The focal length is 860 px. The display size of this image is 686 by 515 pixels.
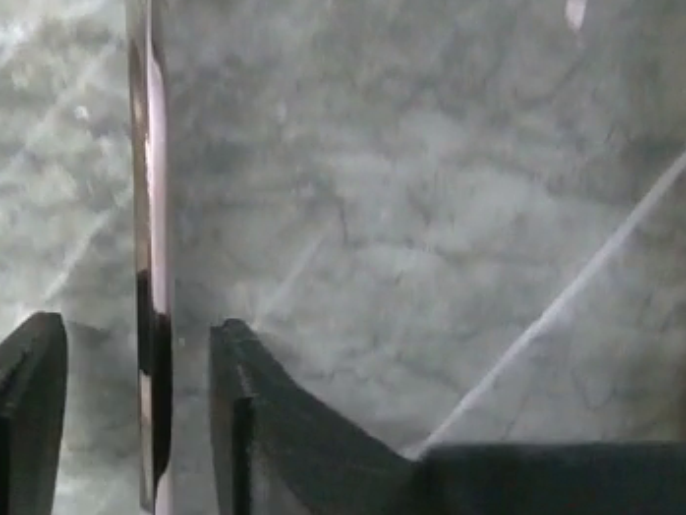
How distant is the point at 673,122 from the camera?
6.59 inches

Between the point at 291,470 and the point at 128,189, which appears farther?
the point at 128,189

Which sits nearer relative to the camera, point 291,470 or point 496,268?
point 291,470

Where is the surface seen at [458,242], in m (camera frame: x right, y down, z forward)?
(0.020, -0.003, 0.164)

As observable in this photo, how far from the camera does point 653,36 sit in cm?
16.4

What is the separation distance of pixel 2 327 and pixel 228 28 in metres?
0.07

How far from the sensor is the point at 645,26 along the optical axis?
163 millimetres

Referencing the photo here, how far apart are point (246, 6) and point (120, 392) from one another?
0.245ft

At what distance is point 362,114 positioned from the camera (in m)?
0.16

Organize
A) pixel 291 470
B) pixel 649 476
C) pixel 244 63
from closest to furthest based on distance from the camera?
pixel 649 476 < pixel 291 470 < pixel 244 63

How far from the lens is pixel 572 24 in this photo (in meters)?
0.16

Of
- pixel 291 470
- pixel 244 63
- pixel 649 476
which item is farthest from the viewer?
pixel 244 63

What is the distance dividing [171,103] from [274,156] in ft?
0.07

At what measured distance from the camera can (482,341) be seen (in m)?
0.17

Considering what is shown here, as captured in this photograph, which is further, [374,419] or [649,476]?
[374,419]

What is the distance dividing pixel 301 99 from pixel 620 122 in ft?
0.19

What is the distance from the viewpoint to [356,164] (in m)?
0.16

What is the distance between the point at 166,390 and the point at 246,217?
0.04m

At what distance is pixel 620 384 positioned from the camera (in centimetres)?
17.5

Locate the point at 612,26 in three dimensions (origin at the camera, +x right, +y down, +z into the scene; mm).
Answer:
(46, -41, 162)

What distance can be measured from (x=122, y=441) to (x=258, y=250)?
45 mm

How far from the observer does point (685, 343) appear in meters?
0.18

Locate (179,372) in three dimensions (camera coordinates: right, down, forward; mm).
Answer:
(-31, 22, 159)
